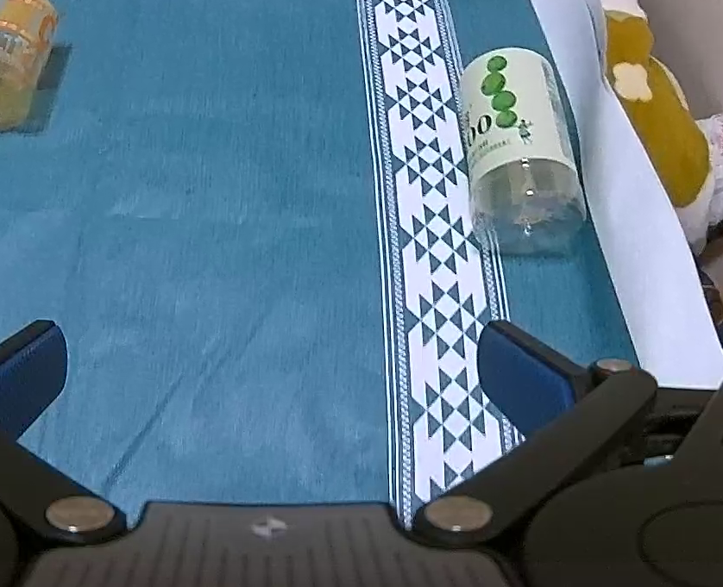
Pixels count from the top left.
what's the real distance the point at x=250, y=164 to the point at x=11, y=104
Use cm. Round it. 15
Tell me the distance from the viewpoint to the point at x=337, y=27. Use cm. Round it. 43
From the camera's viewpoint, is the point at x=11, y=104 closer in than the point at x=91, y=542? No
